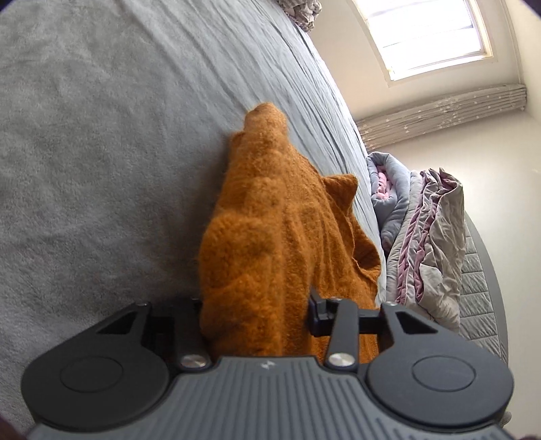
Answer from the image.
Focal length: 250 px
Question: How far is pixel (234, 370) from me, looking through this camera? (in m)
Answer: 0.056

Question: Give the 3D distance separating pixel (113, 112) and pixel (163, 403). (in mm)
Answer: 132

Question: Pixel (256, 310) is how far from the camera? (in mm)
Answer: 85

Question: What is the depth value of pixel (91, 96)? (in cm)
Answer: 9.3

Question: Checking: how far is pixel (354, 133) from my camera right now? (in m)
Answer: 1.204

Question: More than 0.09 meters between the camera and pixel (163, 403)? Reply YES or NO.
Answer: NO

